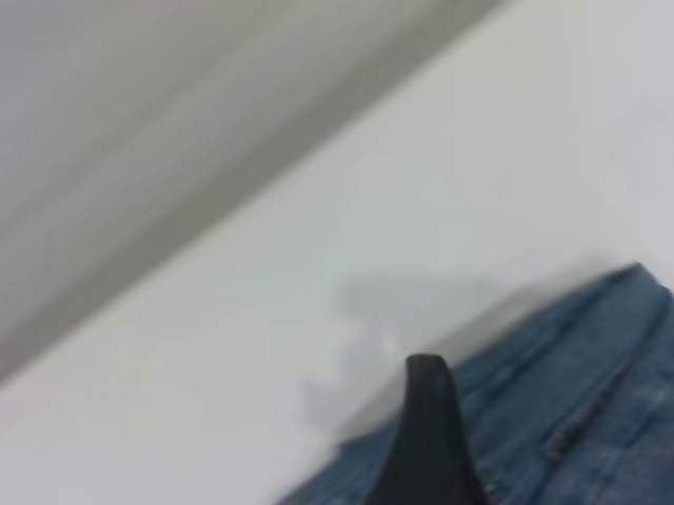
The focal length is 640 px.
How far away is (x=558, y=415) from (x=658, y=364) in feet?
0.181

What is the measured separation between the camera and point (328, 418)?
1.237ft

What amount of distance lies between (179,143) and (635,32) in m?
0.288

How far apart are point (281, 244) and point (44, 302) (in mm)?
153

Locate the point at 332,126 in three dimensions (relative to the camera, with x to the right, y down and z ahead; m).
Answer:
(-0.008, -0.085, 0.408)

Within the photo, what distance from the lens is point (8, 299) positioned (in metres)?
0.411

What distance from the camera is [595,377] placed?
0.333 metres

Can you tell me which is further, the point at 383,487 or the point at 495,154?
the point at 495,154

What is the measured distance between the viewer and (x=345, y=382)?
380 millimetres

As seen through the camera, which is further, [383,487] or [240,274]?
[240,274]

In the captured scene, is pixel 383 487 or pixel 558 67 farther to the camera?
pixel 558 67

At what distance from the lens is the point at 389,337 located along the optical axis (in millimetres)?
382

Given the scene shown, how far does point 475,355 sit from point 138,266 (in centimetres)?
21.1

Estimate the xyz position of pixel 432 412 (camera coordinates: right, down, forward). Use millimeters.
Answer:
(14, 24, 102)

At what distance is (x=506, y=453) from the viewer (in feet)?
1.089

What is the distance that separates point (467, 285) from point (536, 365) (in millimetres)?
65

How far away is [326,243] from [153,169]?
11.8 cm

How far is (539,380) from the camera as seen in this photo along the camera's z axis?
337 millimetres

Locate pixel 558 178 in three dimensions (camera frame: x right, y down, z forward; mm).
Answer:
(128, -49, 389)

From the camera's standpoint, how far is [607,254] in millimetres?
378

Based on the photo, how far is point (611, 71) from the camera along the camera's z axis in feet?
1.302
